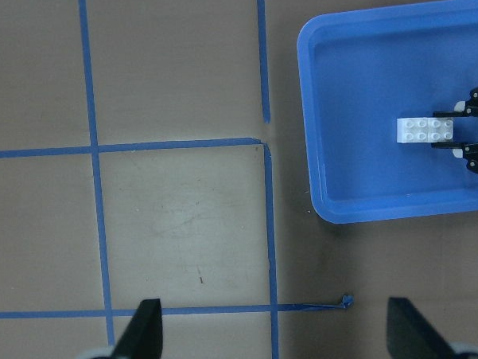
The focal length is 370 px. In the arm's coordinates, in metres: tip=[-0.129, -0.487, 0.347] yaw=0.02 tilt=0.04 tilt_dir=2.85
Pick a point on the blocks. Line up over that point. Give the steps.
Blocks: pixel (424, 129)
Going straight down, the gripper lands at: (267, 186)
Offset right in the picture ≈ 0.204 m
Offset up in the picture ≈ 0.078 m
Picture right, in the arm's axes = (cos(yaw), sin(yaw)) = (cos(0.02), sin(0.02)) = (1.000, 0.020)
Picture up, in the arm's axes = (-sin(yaw), cos(yaw)) = (-0.020, 1.000)
Move = offset right * picture right + offset up * picture up = 0.204 * (1.000, 0.020) + 0.078 * (-0.020, 1.000) = (0.202, 0.082) m
Target = tip + move = (-0.129, -0.487) + (0.202, 0.082) = (0.073, -0.405) m
Distance to move = sqrt(0.202^2 + 0.082^2) = 0.218 m
Lined up to begin with (within 0.02 m)? 0.218 >= 0.02, so no
